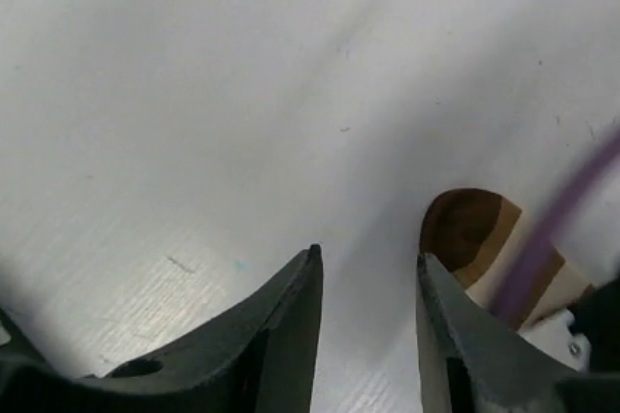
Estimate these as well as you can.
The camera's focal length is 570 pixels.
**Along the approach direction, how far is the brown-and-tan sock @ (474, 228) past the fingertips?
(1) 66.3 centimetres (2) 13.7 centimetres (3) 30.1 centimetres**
2

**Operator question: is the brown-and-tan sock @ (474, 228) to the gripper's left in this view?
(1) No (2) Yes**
1

